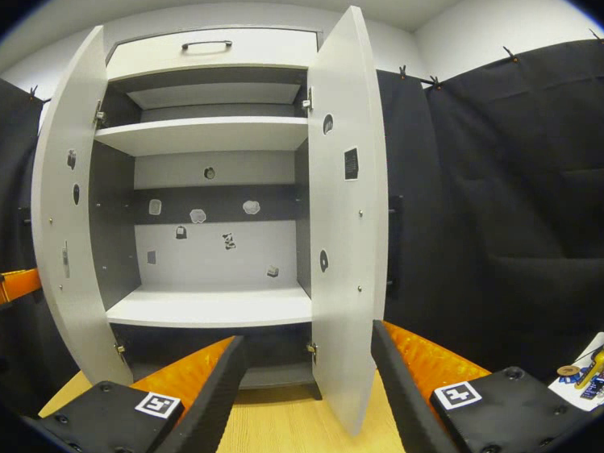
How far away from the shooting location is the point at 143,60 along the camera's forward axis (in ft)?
1.193

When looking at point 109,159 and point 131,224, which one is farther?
point 131,224

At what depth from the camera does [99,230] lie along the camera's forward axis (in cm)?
46.4

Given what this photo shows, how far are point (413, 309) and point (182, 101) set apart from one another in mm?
1373

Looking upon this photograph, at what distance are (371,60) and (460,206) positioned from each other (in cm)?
109.0

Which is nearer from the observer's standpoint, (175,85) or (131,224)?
(175,85)

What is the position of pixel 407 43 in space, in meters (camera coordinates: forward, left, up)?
(1.292, -0.761, 1.505)

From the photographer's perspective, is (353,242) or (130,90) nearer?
(353,242)

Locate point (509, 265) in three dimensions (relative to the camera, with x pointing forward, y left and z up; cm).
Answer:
(85.4, -91.1, -19.5)

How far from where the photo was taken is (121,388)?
6.4 cm

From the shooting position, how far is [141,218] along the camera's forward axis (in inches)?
27.45

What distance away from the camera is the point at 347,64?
0.974ft

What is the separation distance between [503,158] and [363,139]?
3.351 ft

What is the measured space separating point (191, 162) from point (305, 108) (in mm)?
415

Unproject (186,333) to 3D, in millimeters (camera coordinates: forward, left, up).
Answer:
(649, 342, -359)

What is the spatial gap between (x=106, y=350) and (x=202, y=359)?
50.4 cm

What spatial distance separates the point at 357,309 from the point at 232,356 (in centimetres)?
23.3

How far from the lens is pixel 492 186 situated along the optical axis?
0.924 m

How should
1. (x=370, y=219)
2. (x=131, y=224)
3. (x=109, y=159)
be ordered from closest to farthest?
(x=370, y=219)
(x=109, y=159)
(x=131, y=224)

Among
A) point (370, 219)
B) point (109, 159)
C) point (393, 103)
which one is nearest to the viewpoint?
point (370, 219)

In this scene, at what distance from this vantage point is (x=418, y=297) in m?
1.138

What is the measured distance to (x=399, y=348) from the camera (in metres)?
0.113

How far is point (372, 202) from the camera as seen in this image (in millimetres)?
273
